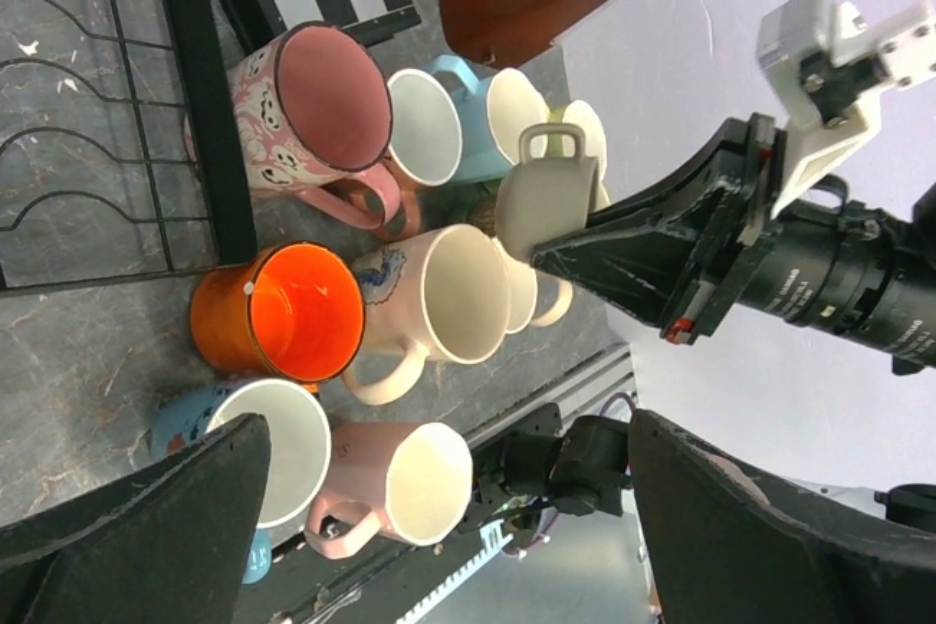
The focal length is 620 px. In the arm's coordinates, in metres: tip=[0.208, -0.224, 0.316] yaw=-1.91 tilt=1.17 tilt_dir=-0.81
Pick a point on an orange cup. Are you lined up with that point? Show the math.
Orange cup: at (276, 309)
Going straight down, the gripper lands at: (60, 411)
Offset right in the image ≈ 0.124 m
Offset up in the image ≈ 0.069 m
Image right, in the arm's axes = (cos(yaw), sin(yaw)) = (cos(-1.91), sin(-1.91)) = (-0.333, -0.943)
Image up, in the arm's axes = (-sin(yaw), cos(yaw)) = (0.943, -0.333)
Move = offset right × image right + offset up × image up = 0.124 × (-0.333, -0.943) + 0.069 × (0.943, -0.333) = (0.024, -0.140) m
Goal = tip + move = (0.208, -0.224) + (0.024, -0.140) = (0.232, -0.364) m
Length of the move = √(0.024² + (-0.140)²) = 0.142 m
Lined up (within 0.02 m)? 0.142 ≥ 0.02, so no
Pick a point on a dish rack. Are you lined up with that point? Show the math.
Dish rack: at (23, 186)
Going straight down, the gripper lands at: (60, 411)
Offset right in the image ≈ -0.026 m
Offset up in the image ≈ 0.125 m
Image right, in the arm's axes = (cos(yaw), sin(yaw)) = (cos(-1.91), sin(-1.91)) = (-0.333, -0.943)
Image up, in the arm's axes = (-sin(yaw), cos(yaw)) = (0.943, -0.333)
Move = offset right × image right + offset up × image up = -0.026 × (-0.333, -0.943) + 0.125 × (0.943, -0.333) = (0.127, -0.017) m
Goal = tip + move = (0.208, -0.224) + (0.127, -0.017) = (0.335, -0.241) m
Length of the move = √(0.127² + (-0.017)²) = 0.128 m
Lined up (within 0.02 m)? 0.128 ≥ 0.02, so no
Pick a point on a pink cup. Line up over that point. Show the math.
Pink cup: at (311, 92)
Going straight down, the gripper lands at: (60, 411)
Offset right in the image ≈ 0.087 m
Offset up in the image ≈ 0.182 m
Image right, in the arm's axes = (cos(yaw), sin(yaw)) = (cos(-1.91), sin(-1.91)) = (-0.333, -0.943)
Image up, in the arm's axes = (-sin(yaw), cos(yaw)) = (0.943, -0.333)
Move = offset right × image right + offset up × image up = 0.087 × (-0.333, -0.943) + 0.182 × (0.943, -0.333) = (0.143, -0.143) m
Goal = tip + move = (0.208, -0.224) + (0.143, -0.143) = (0.351, -0.367) m
Length of the move = √(0.143² + (-0.143)²) = 0.202 m
Lined up to begin with (within 0.02 m)? 0.202 ≥ 0.02, so no
